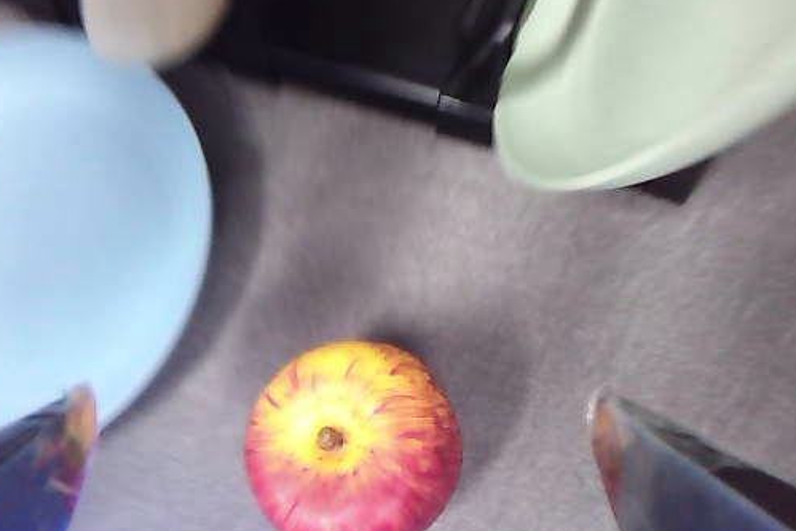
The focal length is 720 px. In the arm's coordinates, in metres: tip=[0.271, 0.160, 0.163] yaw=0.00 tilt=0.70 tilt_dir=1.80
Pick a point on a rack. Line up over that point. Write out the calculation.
Rack: pixel (374, 8)
Going straight down, the gripper lands at: (398, 444)
Gap right in the image ≈ -0.015 m
Gap up in the image ≈ 0.193 m
Image right, in the arm's axes = (cos(yaw), sin(yaw)) = (cos(0.00), sin(0.00)) = (1.000, 0.000)
Image up, in the arm's axes = (-sin(yaw), cos(yaw)) = (0.000, 1.000)
Move = gap right × image right + gap up × image up = -0.015 × (1.000, 0.000) + 0.193 × (0.000, 1.000) = (-0.015, 0.193) m
Target = tip + move = (0.271, 0.160) + (-0.015, 0.193) = (0.256, 0.353) m
Distance to move = √((-0.015)² + 0.193²) = 0.194 m
Already lined up (within 0.02 m)? 0.194 ≥ 0.02, so no
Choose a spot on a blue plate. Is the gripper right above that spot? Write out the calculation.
Blue plate: pixel (2, 233)
Going straight down, the gripper lands at: (398, 444)
Gap right in the image ≈ -0.189 m
Gap up in the image ≈ 0.099 m
Image right, in the arm's axes = (cos(yaw), sin(yaw)) = (cos(0.00), sin(0.00)) = (1.000, 0.000)
Image up, in the arm's axes = (-sin(yaw), cos(yaw)) = (0.000, 1.000)
Move = gap right × image right + gap up × image up = -0.189 × (1.000, 0.000) + 0.099 × (0.000, 1.000) = (-0.189, 0.099) m
Target = tip + move = (0.271, 0.160) + (-0.189, 0.099) = (0.082, 0.259) m
Distance to move = √((-0.189)² + 0.099²) = 0.213 m
Lined up (within 0.02 m)? 0.213 ≥ 0.02, so no
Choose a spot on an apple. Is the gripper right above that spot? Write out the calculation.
Apple: pixel (354, 445)
Going straight down, the gripper lands at: (398, 444)
Gap right in the image ≈ -0.014 m
Gap up in the image ≈ 0.000 m
Image right, in the arm's axes = (cos(yaw), sin(yaw)) = (cos(0.00), sin(0.00)) = (1.000, 0.000)
Image up, in the arm's axes = (-sin(yaw), cos(yaw)) = (0.000, 1.000)
Move = gap right × image right + gap up × image up = -0.014 × (1.000, 0.000) + 0.000 × (0.000, 1.000) = (-0.014, 0.000) m
Target = tip + move = (0.271, 0.160) + (-0.014, 0.000) = (0.257, 0.160) m
Distance to move = √((-0.014)² + 0.000²) = 0.014 m
Lined up (within 0.02 m)? 0.014 < 0.02, so yes
